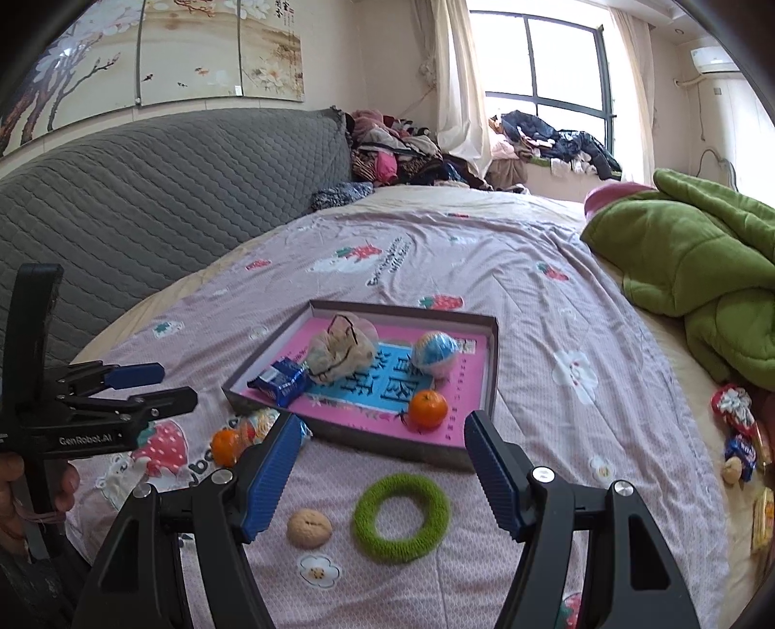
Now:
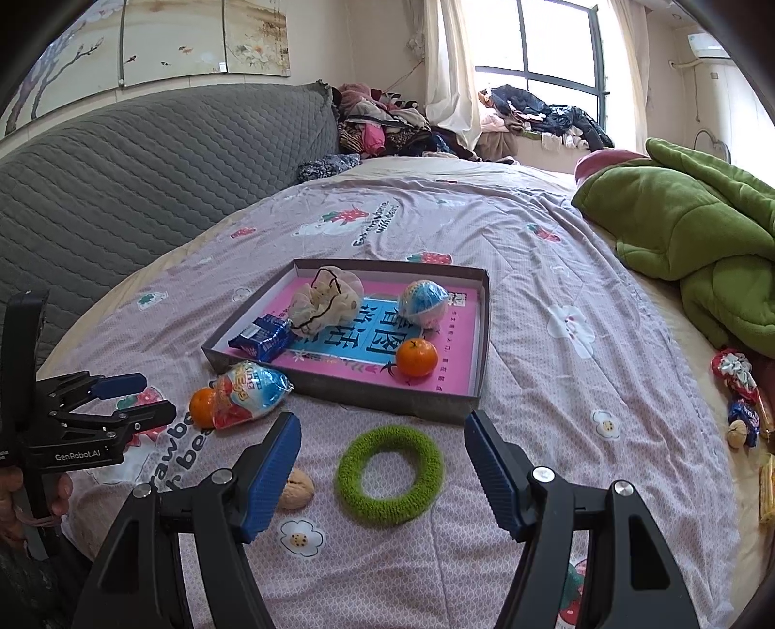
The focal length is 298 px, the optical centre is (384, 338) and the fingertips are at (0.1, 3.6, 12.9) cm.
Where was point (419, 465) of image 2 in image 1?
[428, 510]
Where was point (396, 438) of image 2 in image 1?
[408, 484]
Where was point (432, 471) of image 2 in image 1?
[439, 516]
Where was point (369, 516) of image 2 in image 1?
[381, 554]
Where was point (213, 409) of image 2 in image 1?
[235, 450]
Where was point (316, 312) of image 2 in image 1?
[333, 362]
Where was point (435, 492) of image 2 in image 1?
[441, 534]
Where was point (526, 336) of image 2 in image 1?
[531, 383]
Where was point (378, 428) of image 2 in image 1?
[390, 475]
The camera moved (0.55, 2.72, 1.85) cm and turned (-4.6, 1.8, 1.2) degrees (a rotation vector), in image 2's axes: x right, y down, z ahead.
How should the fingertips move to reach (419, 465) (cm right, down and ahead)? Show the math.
In image 1: (428, 510)
Lens distortion: too large to triangulate
Depth by eye ~ 20.6 cm
Right of the camera ~ 2.6 cm
Down from the camera ~ 9.4 cm
From the fingertips = (right, down, depth) - fingertips = (2.6, 9.4, 20.6) - (0.1, 3.6, 12.9) = (2.5, 5.8, 7.7) cm
Would closing now pinch that exact spot? no
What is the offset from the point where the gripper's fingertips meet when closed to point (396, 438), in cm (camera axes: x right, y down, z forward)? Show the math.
In image 1: (408, 484)
Lens distortion: too large to triangulate
Depth by eye ~ 21.3 cm
Right of the camera ~ 0.9 cm
Down from the camera ~ 7.4 cm
From the fingertips = (right, down, depth) - fingertips = (0.9, 7.4, 21.3) - (0.1, 3.6, 12.9) = (0.8, 3.8, 8.4) cm
Would closing now pinch that exact spot? no
